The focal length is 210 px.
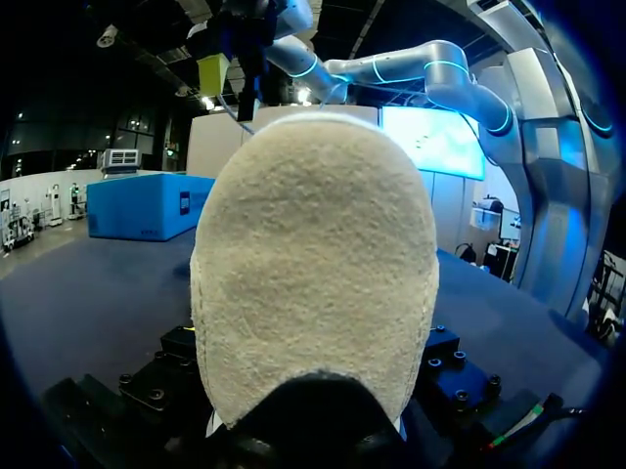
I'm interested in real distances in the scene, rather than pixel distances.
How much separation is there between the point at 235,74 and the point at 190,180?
16.935 ft

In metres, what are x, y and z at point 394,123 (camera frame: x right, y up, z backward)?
(0.814, 1.133, -1.681)

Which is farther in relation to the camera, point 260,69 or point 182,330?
point 260,69

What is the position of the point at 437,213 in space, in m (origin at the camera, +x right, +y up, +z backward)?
(1.543, 0.314, -2.182)

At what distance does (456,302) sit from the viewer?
199 millimetres

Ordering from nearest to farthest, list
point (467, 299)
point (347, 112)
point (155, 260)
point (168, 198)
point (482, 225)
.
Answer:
point (467, 299)
point (155, 260)
point (168, 198)
point (347, 112)
point (482, 225)

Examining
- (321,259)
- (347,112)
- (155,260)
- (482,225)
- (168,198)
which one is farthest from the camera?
(482,225)

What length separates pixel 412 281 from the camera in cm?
4.6

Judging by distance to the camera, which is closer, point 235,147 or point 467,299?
point 467,299

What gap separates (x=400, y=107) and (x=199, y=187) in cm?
198.9

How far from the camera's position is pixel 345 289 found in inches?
1.74

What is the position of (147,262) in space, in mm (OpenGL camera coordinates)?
(-253, -36, -243)

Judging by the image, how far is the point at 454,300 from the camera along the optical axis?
0.671 ft

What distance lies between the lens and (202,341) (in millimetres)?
45

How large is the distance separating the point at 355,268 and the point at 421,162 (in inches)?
79.11

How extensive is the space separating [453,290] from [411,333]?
0.257m

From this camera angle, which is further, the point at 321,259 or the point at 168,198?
the point at 168,198

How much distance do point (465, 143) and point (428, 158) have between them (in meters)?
0.423

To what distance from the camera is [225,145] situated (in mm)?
2242

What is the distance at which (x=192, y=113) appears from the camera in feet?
14.571

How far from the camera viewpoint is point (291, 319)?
0.044 m

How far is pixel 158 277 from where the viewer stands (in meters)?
0.207

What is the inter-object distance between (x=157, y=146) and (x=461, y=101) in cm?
656.3
